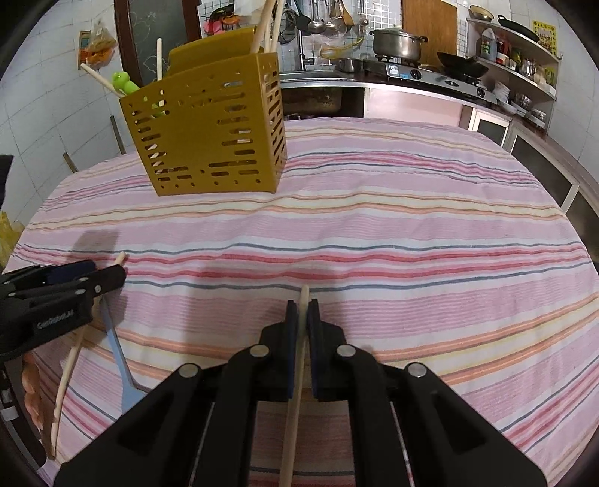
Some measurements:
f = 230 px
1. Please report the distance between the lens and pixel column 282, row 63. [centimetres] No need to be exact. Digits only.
102
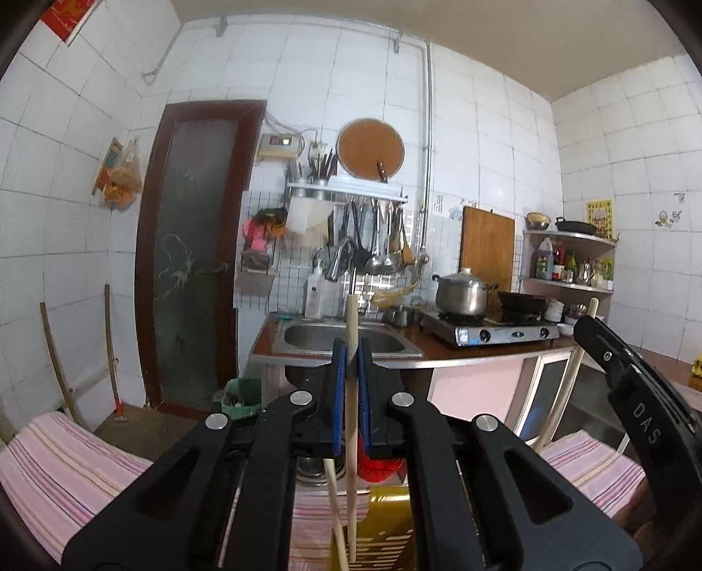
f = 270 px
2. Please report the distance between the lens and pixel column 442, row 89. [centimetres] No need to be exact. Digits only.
140
